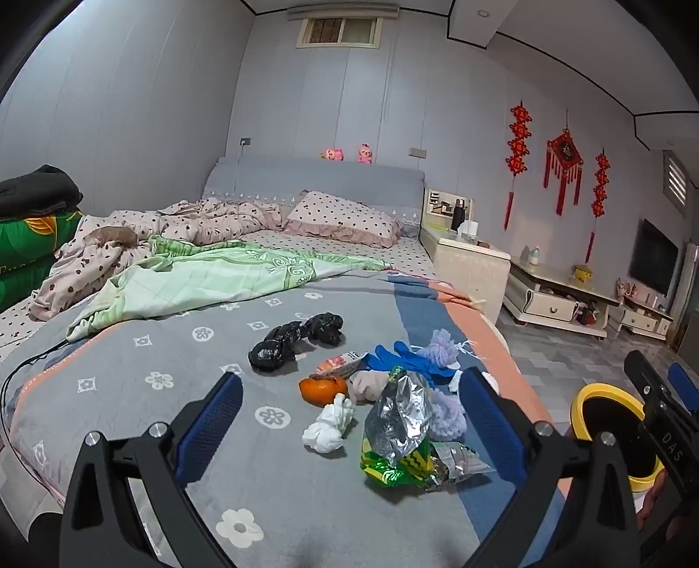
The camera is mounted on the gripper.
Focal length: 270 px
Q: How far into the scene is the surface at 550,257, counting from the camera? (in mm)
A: 2294
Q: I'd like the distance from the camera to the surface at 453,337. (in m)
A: 0.548
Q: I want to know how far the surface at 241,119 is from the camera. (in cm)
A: 221.1
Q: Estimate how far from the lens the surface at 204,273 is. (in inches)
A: 28.8
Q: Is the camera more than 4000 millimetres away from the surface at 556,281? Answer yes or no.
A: no
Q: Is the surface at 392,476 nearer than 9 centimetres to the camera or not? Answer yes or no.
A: no
